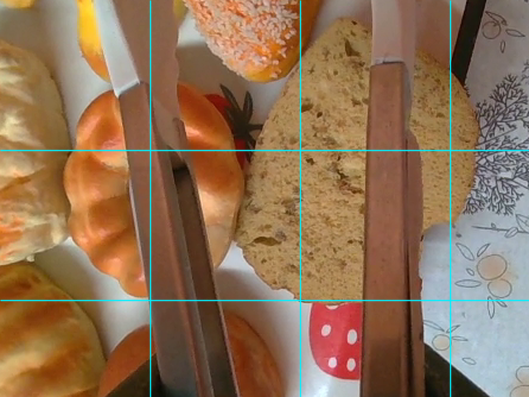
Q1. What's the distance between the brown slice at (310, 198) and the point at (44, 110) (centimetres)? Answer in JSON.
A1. {"estimate_cm": 14.7}

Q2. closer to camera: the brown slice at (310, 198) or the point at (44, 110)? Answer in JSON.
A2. {"estimate": "brown slice at (310, 198)"}

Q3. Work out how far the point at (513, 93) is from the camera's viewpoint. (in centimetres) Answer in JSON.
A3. {"estimate_cm": 19.3}

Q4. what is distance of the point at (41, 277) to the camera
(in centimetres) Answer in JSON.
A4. {"estimate_cm": 25.8}

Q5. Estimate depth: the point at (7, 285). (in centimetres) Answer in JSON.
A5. {"estimate_cm": 24.8}

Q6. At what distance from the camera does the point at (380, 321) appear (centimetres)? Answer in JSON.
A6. {"estimate_cm": 8.0}

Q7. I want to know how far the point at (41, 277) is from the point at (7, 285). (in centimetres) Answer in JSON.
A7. {"estimate_cm": 1.7}

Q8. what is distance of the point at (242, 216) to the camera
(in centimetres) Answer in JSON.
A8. {"estimate_cm": 20.7}

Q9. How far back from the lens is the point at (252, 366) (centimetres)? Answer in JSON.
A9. {"estimate_cm": 20.7}

